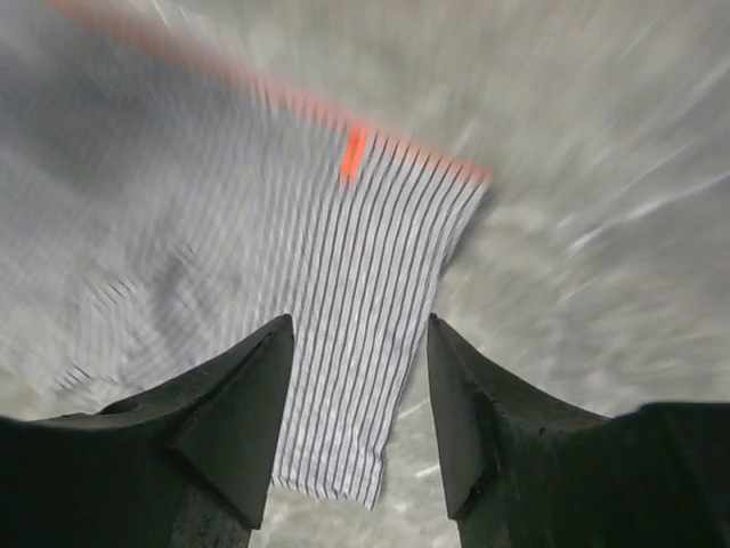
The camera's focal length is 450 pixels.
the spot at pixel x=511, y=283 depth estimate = 0.277 meters.
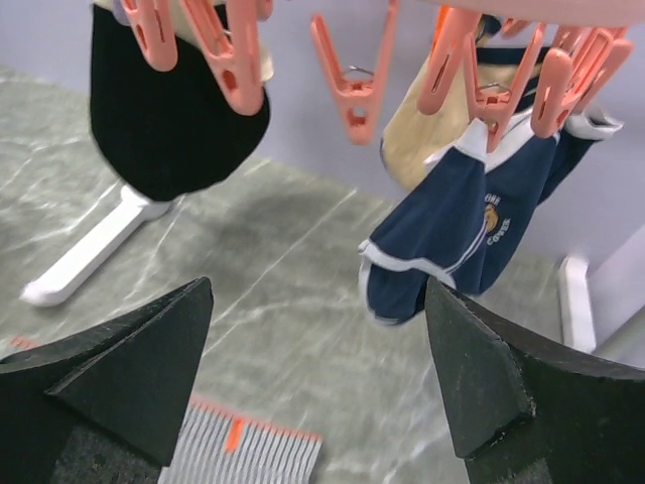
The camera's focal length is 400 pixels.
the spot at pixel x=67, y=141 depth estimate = 0.602 meters.
